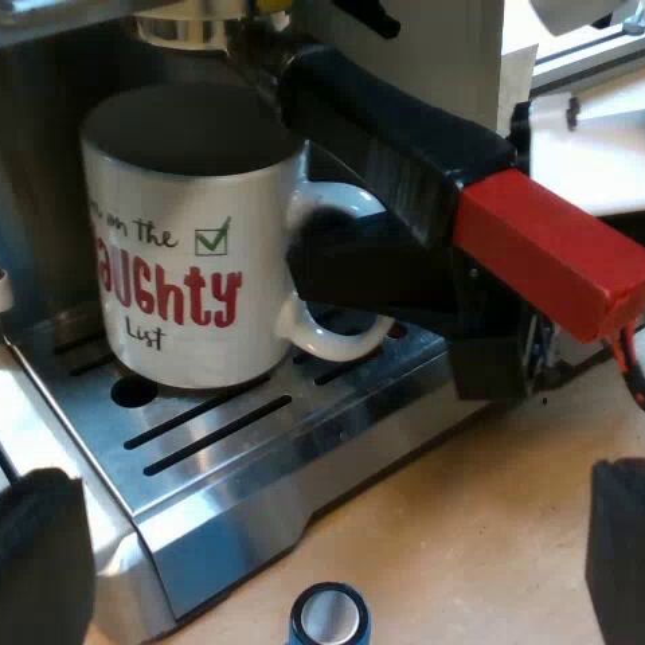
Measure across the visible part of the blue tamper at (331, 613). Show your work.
Physical span ≈ 2.4 cm
Edge pixels: (290, 613), (370, 613)
Span in the image = 370 - 290 = 80 px
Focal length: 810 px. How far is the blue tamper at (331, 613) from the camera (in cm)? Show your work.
Distance from the camera = focal length * physical span / span in the image = 810 * 2.4 / 80 = 24.3 cm
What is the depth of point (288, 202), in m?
0.288
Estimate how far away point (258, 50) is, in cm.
24.3
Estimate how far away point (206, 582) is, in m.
0.306
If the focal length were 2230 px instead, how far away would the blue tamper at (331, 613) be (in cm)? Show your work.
Distance from the camera = focal length * physical span / span in the image = 2230 * 2.4 / 80 = 66.9 cm
